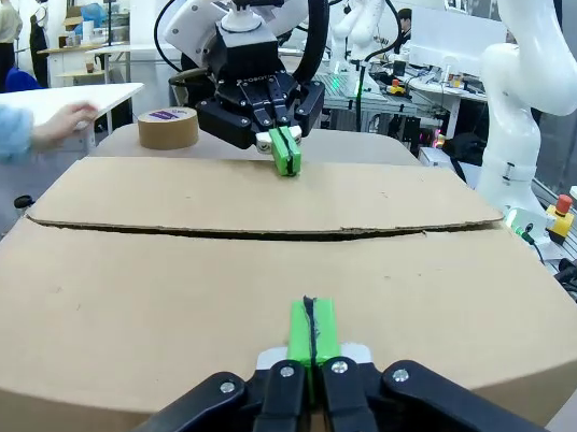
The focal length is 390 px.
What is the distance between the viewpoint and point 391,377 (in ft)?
0.318

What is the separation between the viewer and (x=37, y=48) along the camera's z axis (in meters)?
3.349

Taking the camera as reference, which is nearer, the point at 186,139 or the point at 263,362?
the point at 263,362

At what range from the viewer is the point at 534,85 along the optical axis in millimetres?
538

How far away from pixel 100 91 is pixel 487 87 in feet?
3.828

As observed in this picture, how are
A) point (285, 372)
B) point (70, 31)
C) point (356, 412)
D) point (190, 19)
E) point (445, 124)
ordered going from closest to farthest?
1. point (356, 412)
2. point (285, 372)
3. point (190, 19)
4. point (445, 124)
5. point (70, 31)

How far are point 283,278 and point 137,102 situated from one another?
12.364 feet

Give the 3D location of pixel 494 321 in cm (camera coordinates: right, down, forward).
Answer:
(10.0, 5.1, 16.6)

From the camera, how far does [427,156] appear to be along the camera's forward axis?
2.018 m

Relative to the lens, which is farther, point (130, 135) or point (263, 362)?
point (130, 135)

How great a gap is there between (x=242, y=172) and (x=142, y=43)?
3318 millimetres

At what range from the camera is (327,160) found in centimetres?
65.2

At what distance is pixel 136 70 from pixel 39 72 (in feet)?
4.401

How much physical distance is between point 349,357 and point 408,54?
2.455 metres

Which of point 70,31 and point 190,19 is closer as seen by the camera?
point 190,19

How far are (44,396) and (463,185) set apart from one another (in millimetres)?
339

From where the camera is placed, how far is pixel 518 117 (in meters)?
0.620

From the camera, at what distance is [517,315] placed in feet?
0.558

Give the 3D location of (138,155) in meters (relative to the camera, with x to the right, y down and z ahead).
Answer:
(-0.254, -0.102, 0.620)

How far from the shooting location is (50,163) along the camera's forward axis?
108.92 inches

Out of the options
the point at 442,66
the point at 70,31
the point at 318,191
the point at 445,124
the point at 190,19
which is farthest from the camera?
the point at 70,31

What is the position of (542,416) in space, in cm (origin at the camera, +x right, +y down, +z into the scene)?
(13.8, 10.9, 15.9)

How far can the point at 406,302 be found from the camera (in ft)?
0.582
